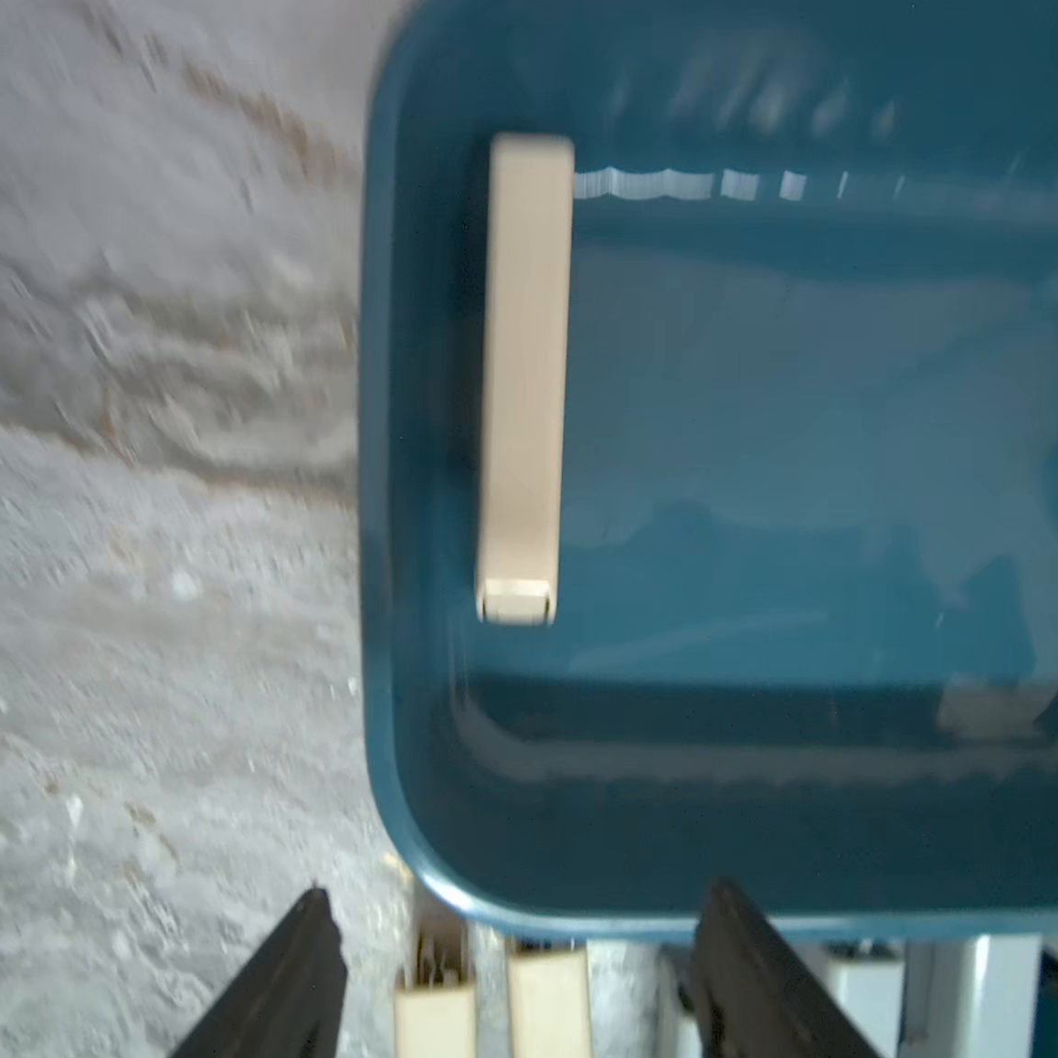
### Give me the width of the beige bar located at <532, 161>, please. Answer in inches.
1.0 inches

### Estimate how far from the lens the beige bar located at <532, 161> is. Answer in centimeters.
19.1 centimeters

